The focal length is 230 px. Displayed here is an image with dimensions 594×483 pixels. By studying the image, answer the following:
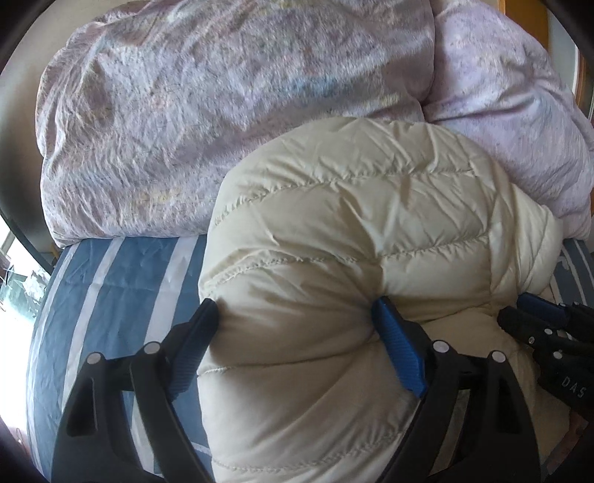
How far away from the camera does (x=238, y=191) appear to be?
0.436 feet

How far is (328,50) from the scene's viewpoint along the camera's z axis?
5.83 inches

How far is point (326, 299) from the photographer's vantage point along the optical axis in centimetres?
9.7

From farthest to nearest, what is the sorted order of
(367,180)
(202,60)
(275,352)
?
(202,60), (367,180), (275,352)

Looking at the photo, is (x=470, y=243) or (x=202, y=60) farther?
(x=202, y=60)

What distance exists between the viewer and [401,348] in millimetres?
78

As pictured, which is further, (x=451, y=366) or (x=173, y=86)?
(x=173, y=86)

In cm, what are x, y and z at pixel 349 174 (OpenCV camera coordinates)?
(2.8, -3.5, 11.3)

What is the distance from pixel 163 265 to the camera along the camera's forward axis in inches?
9.33

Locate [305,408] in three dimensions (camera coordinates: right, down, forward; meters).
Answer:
(0.004, 0.067, 0.073)

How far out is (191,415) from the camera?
135mm

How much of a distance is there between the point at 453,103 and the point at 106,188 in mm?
447

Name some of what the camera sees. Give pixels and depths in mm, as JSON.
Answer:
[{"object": "big crumpled lilac duvet", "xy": [208, 112], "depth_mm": 182}]

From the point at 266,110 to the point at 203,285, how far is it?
0.524ft

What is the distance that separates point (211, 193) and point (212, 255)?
0.111 metres

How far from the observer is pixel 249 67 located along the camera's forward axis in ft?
0.515

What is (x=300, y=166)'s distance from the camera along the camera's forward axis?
0.120 metres

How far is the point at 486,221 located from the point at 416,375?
97 mm
